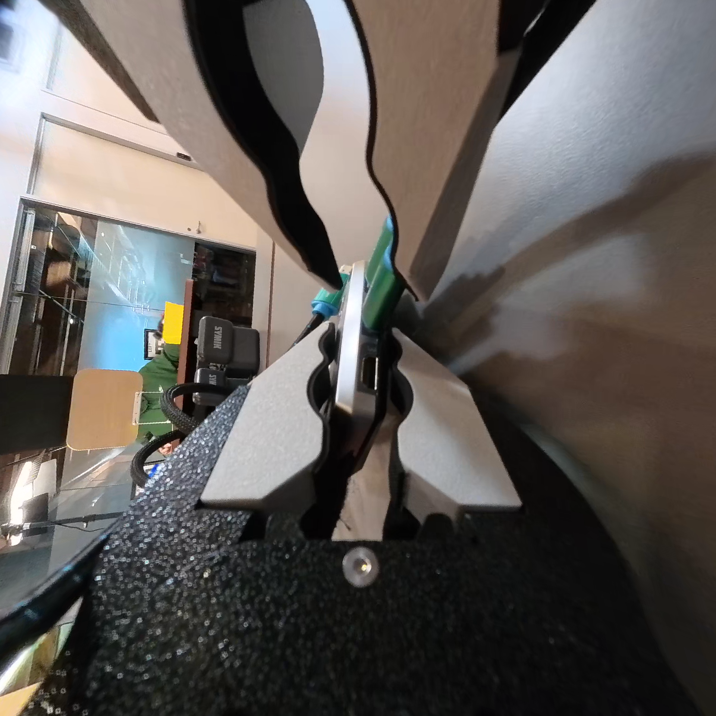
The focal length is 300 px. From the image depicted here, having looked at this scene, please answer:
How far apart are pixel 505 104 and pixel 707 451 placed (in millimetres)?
78

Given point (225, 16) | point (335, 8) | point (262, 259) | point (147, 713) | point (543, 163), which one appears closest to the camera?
point (147, 713)

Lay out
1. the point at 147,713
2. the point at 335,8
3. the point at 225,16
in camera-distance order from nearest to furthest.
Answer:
1. the point at 147,713
2. the point at 225,16
3. the point at 335,8

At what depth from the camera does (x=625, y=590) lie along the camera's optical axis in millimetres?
51

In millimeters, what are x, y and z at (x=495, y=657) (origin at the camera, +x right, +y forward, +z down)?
(19, 41, 41)

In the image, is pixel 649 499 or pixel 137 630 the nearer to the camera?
pixel 137 630

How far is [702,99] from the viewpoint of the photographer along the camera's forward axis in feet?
0.21

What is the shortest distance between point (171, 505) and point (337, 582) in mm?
38

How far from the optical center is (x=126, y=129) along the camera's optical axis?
3.41 meters

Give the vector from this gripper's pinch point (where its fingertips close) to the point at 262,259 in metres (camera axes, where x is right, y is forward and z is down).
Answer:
(-0.169, 0.381, -0.160)

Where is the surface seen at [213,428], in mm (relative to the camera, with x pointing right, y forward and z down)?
(-39, 80, 19)

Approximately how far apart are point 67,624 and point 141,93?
453.6 cm

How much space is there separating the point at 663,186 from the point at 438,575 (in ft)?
0.31

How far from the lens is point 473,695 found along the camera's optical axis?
0.04 meters

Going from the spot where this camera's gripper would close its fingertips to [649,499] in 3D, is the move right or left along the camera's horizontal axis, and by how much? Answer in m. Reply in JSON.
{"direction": "right", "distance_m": 0.063}

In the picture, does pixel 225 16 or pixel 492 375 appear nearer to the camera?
pixel 225 16

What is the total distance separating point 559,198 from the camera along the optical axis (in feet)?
0.29

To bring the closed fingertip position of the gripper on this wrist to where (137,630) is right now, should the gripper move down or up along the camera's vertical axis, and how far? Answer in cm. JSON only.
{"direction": "down", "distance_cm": 5.4}

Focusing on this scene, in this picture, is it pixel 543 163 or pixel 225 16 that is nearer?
pixel 225 16

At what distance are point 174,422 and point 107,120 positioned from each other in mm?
4944

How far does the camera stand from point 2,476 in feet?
8.93

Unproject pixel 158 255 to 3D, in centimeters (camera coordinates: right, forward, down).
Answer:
(-230.8, 347.9, -118.6)

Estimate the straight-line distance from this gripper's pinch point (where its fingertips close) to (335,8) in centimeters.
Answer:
33.9

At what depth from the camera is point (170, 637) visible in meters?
0.04

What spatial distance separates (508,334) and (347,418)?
5.9cm

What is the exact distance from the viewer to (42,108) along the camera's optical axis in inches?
121.03

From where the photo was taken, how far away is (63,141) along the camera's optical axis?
3.17 meters
